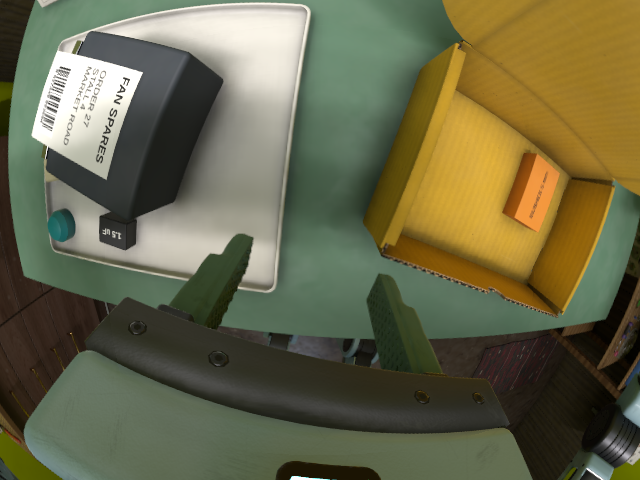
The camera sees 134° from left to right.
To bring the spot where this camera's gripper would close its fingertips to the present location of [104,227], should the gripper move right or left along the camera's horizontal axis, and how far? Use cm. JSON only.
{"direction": "left", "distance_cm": 20.8}

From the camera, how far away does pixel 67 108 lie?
126 mm

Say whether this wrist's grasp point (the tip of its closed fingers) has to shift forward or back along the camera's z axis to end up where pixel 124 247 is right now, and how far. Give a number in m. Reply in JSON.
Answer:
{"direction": "forward", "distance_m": 0.066}

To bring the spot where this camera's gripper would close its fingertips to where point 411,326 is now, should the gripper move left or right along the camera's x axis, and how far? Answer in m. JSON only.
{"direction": "right", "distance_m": 0.043}

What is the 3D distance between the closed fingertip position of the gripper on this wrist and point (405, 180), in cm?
8.1

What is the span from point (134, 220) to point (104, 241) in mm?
41

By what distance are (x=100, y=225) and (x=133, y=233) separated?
3.8 cm

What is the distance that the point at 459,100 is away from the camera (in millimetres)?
206

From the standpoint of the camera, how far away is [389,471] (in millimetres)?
38

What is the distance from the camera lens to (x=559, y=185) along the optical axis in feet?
0.754

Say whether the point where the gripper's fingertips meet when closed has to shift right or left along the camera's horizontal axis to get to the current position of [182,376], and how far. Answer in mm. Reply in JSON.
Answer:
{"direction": "left", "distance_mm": 24}

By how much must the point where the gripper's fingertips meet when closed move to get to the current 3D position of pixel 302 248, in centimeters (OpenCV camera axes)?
(-1.2, -0.9, 9.6)

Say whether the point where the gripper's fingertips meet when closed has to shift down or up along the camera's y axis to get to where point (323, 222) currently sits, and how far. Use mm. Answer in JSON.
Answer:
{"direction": "up", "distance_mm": 32}

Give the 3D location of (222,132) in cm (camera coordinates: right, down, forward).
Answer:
(-8.3, -9.1, 21.1)

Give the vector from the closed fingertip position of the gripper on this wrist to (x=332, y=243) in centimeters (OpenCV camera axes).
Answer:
(1.5, -1.4, 9.5)

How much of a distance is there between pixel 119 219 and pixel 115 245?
2.6 cm

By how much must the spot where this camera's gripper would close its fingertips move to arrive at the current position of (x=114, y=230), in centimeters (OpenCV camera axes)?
(-19.4, -2.6, 6.1)

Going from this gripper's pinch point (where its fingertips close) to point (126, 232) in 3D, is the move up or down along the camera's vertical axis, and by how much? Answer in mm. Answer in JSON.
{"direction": "up", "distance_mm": 24}

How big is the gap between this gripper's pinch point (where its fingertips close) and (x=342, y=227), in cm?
9.8

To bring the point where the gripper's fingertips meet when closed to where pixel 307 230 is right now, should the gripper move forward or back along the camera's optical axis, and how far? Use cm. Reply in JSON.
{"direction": "forward", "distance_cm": 9.1}
